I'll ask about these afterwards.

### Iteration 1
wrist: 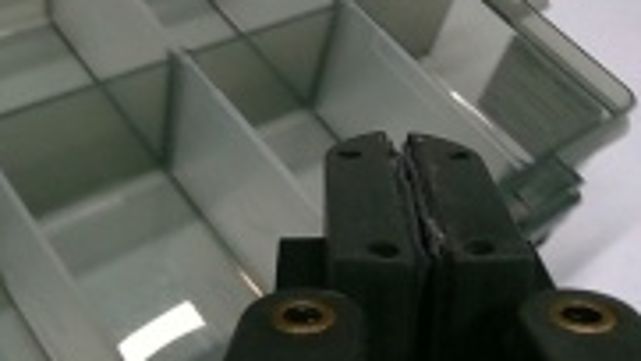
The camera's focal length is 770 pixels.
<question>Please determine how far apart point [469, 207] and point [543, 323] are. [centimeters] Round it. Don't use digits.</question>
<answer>two centimetres</answer>
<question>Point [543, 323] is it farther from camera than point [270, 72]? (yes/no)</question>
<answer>no</answer>
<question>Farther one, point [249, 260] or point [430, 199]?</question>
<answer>point [249, 260]</answer>

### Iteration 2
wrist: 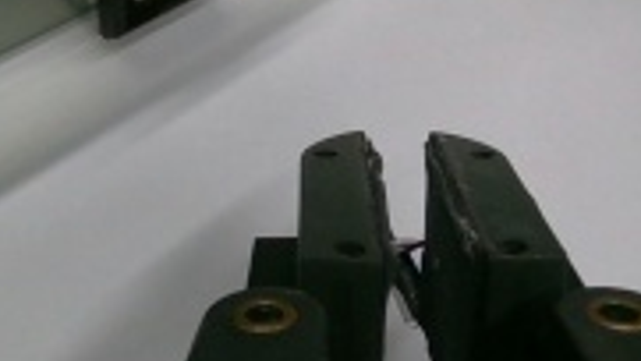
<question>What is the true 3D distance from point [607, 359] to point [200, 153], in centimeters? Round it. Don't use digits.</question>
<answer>eight centimetres</answer>
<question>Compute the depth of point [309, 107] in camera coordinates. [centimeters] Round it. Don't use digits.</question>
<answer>fourteen centimetres</answer>
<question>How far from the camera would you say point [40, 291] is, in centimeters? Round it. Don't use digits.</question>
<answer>eleven centimetres</answer>

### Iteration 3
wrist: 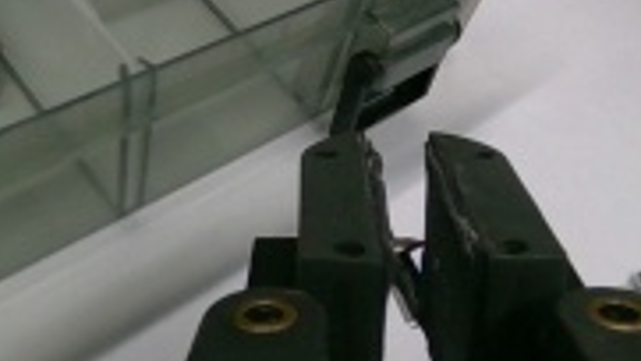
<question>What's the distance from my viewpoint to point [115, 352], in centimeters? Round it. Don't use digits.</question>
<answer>thirteen centimetres</answer>
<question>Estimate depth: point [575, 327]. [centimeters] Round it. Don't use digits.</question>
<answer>seven centimetres</answer>
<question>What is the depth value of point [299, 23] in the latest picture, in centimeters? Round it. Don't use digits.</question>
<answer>thirteen centimetres</answer>

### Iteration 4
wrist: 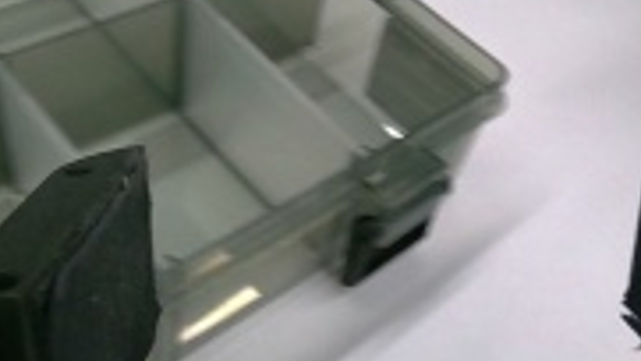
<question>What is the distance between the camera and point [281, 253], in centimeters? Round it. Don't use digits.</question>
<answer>sixteen centimetres</answer>

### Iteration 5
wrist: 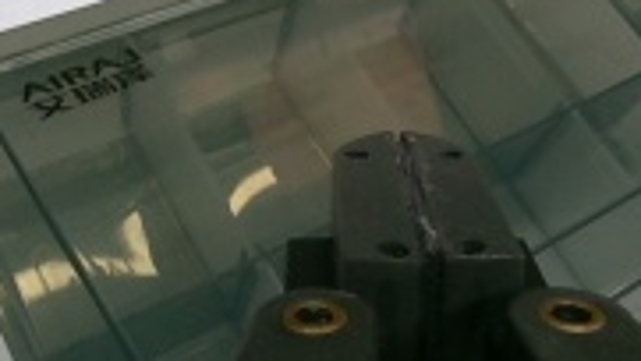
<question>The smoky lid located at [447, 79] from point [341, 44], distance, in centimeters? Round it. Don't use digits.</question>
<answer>three centimetres</answer>
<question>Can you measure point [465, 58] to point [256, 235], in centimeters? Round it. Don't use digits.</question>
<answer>nine centimetres</answer>
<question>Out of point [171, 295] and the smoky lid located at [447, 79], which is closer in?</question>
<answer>point [171, 295]</answer>

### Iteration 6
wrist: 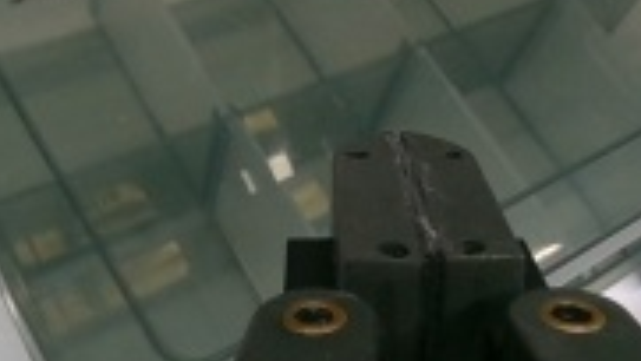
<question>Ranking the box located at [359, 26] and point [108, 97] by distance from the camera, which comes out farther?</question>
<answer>the box located at [359, 26]</answer>
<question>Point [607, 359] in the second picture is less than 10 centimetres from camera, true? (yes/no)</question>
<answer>yes</answer>
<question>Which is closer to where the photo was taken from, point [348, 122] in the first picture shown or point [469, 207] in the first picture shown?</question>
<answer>point [469, 207] in the first picture shown</answer>
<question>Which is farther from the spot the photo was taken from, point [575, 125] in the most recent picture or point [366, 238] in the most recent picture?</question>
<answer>point [575, 125] in the most recent picture</answer>
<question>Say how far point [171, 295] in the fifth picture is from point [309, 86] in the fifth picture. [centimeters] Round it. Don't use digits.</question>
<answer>eight centimetres</answer>
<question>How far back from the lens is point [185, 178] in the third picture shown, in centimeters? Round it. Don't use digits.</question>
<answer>fifteen centimetres</answer>
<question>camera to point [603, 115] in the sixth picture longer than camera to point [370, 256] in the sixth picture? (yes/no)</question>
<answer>yes</answer>
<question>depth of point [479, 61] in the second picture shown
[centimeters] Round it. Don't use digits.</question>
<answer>sixteen centimetres</answer>
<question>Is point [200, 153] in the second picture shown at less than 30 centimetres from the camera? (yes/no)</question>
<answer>yes</answer>
